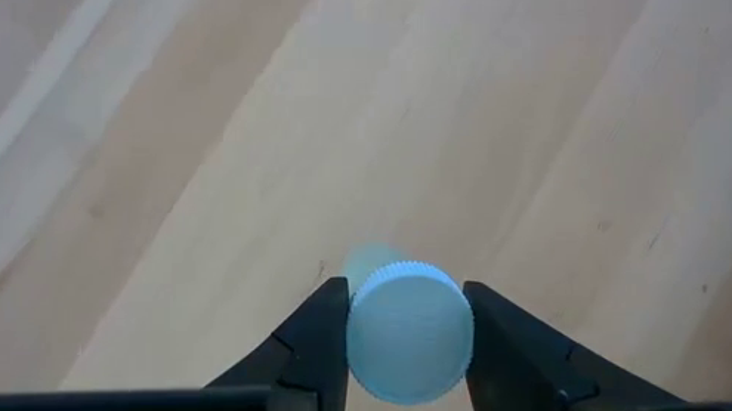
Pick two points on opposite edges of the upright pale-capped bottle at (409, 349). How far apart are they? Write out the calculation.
Physical span ≈ 2.8 cm
Opposite edges: (408, 260), (411, 405)
Apparent span = √((411 − 408)² + (405 − 260)²) = 145 px
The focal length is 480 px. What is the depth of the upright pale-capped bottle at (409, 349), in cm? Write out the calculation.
Depth = focal length × physical span / apparent span = 480 × 2.8 / 145 = 9.3 cm
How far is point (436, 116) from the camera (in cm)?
22.5
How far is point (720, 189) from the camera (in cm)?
22.2
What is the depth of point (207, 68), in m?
0.227
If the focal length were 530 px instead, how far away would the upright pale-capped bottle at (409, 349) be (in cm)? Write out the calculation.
Depth = focal length × physical span / apparent span = 530 × 2.8 / 145 = 10.2 cm
